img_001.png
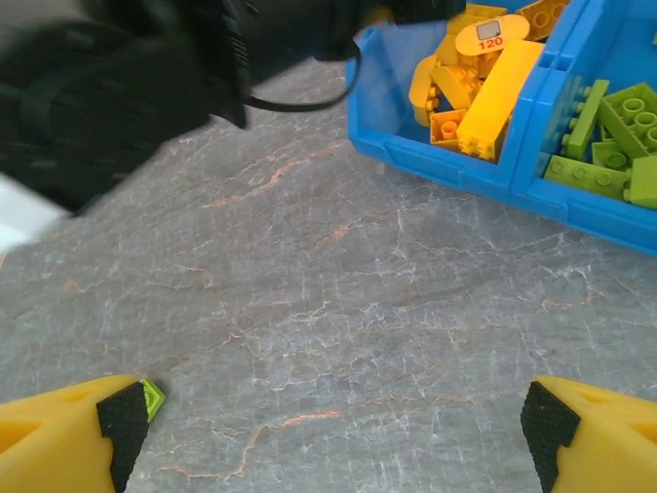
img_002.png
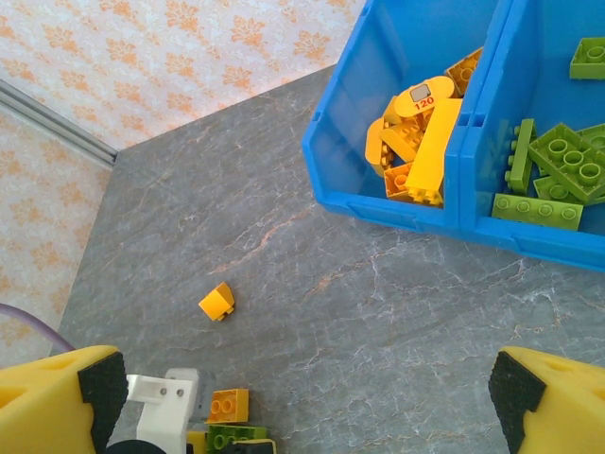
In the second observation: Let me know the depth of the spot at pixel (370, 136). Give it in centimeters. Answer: 42.0 cm.
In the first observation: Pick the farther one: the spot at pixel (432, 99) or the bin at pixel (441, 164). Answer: The spot at pixel (432, 99).
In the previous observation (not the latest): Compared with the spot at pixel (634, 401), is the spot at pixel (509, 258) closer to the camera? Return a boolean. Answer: False
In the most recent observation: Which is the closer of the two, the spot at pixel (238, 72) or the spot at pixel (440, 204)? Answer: The spot at pixel (440, 204).
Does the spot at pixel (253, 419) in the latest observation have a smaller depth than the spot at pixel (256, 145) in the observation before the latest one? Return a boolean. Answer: True
